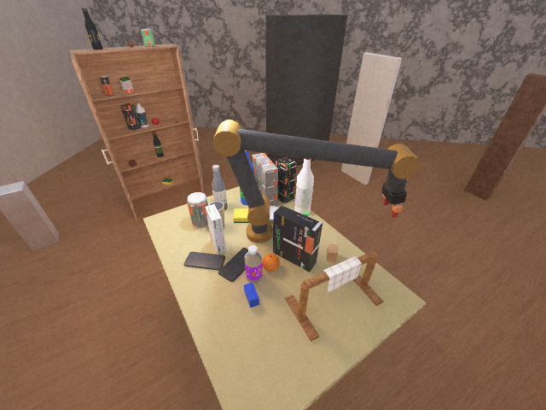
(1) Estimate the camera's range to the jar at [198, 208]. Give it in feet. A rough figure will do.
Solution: 4 ft
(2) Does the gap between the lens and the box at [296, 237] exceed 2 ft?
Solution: yes
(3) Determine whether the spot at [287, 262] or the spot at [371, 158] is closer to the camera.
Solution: the spot at [371, 158]
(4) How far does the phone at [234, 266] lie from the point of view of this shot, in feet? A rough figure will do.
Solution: 3 ft
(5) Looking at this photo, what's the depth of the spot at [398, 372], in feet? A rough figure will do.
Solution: 4 ft
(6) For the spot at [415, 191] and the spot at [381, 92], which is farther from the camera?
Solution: the spot at [415, 191]
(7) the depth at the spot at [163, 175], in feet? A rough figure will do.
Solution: 9 ft
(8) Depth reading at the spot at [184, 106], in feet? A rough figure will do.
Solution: 8 ft
